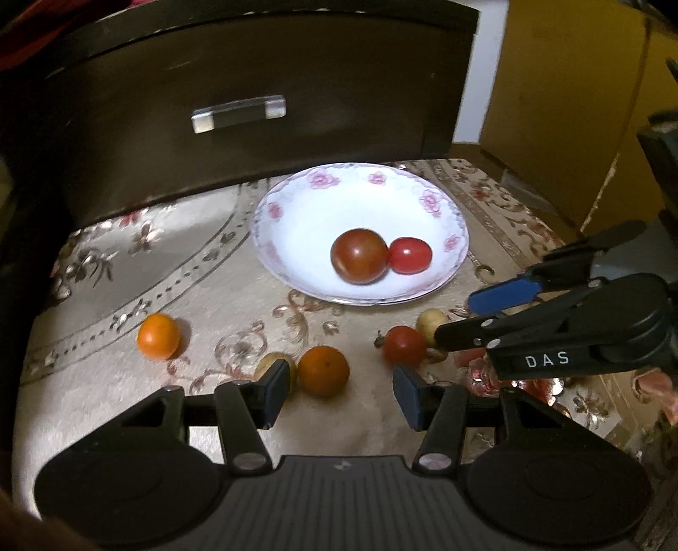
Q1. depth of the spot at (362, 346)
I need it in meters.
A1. 0.218

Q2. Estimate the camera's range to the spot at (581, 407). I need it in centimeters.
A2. 17.7

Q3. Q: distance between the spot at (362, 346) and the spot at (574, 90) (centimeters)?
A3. 78.0

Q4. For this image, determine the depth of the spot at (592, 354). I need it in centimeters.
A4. 8.6

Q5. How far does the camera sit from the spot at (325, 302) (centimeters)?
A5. 24.0

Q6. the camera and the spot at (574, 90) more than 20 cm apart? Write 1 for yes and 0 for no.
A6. 1

